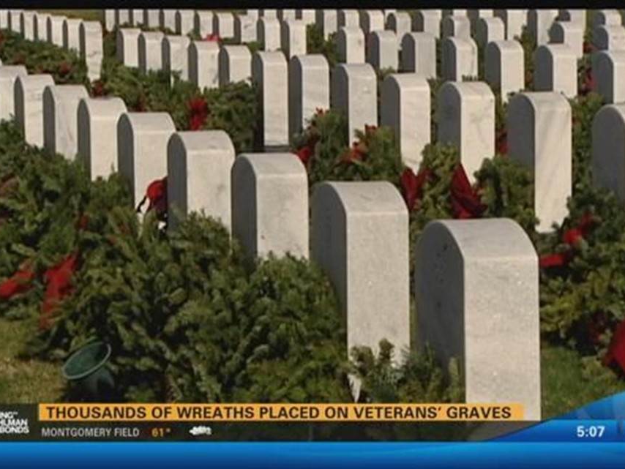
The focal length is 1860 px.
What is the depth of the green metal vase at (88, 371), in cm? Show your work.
Endpoints: (94, 341), (94, 400)
Real size ≈ 19.9 cm
Size in the image = 400 - 341 = 59 px
Depth = focal length × real size / size in the image = 1860 × 19.9 / 59 = 627.4 cm
